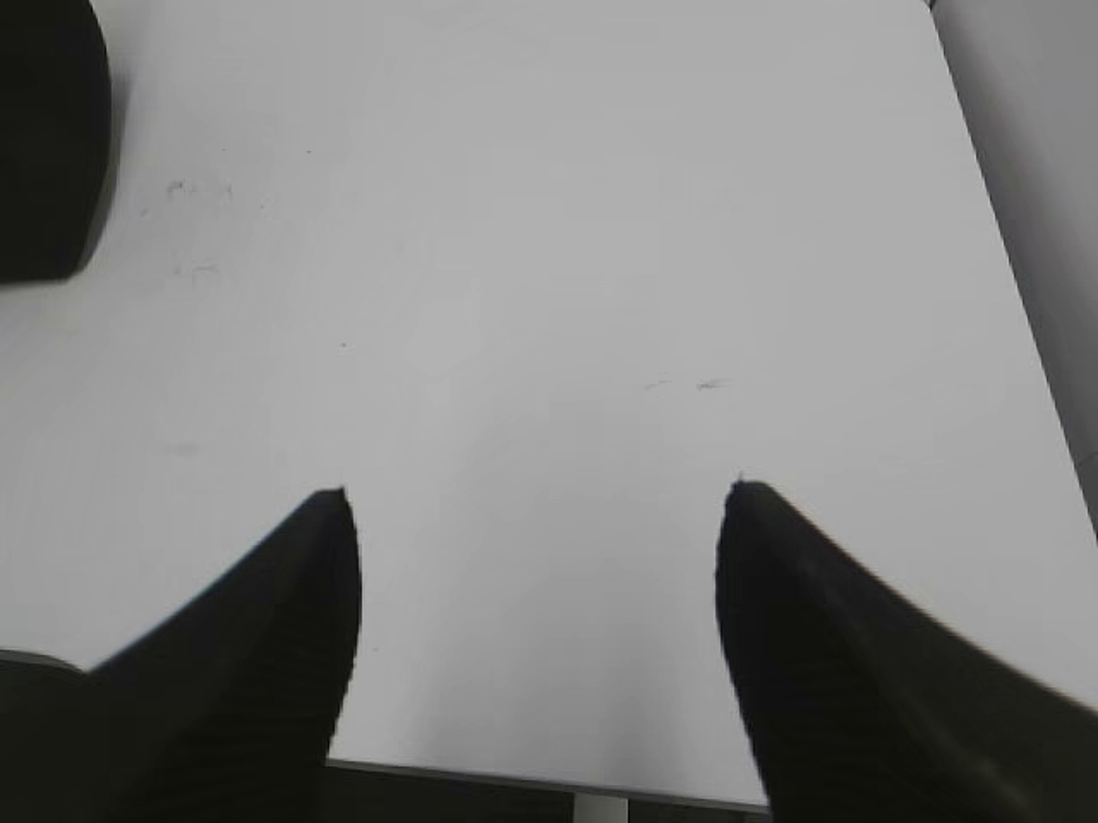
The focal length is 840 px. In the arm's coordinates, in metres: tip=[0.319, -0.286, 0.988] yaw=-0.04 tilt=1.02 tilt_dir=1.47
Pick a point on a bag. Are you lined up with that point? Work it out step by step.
Bag: pixel (50, 139)
Where the gripper would land, going straight down: (479, 784)
Offset right in the picture ≈ -0.188 m
Offset up in the picture ≈ 0.240 m
Picture right, in the arm's axes = (cos(yaw), sin(yaw)) = (cos(-0.04), sin(-0.04)) = (0.999, -0.040)
Picture up, in the arm's axes = (-sin(yaw), cos(yaw)) = (0.040, 0.999)
Move = offset right * picture right + offset up * picture up = -0.188 * (0.999, -0.040) + 0.240 * (0.040, 0.999) = (-0.178, 0.247) m
New position = tip + move = (0.319, -0.286) + (-0.178, 0.247) = (0.141, -0.039) m
Length of the move = sqrt((-0.178)^2 + 0.247^2) = 0.304 m
Lined up (within 0.02 m)? 0.304 >= 0.02, so no
